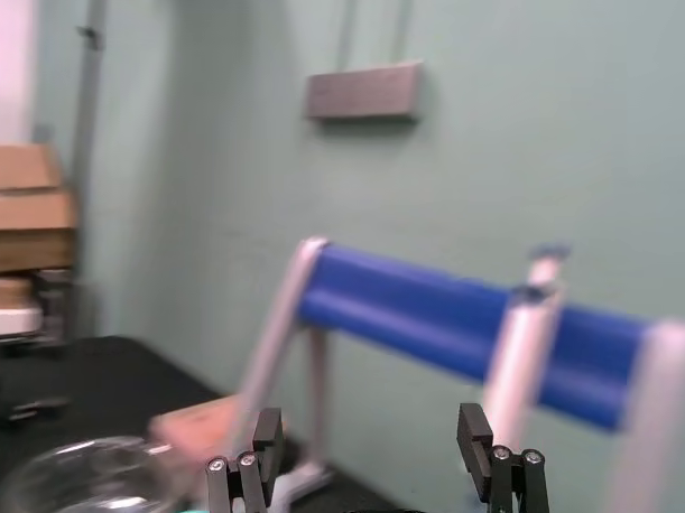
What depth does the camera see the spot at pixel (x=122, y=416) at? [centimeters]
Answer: about 55.8 centimeters
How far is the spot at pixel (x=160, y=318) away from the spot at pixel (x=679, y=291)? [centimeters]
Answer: about 127.7 centimeters
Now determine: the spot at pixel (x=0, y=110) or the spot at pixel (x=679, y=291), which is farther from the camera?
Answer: the spot at pixel (x=0, y=110)
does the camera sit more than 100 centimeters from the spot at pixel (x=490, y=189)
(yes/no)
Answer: no
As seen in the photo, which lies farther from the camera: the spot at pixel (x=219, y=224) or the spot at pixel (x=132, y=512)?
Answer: the spot at pixel (x=219, y=224)
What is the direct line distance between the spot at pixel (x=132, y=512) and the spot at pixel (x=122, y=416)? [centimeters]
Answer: about 31.2 centimeters
